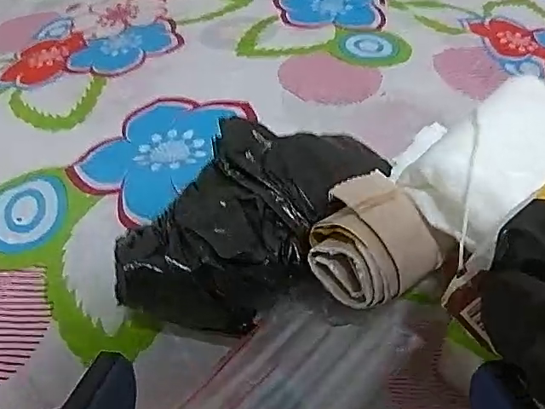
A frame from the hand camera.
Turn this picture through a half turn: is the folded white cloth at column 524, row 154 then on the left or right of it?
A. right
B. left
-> B
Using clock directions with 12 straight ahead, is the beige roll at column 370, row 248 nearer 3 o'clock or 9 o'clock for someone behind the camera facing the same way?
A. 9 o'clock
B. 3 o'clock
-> B
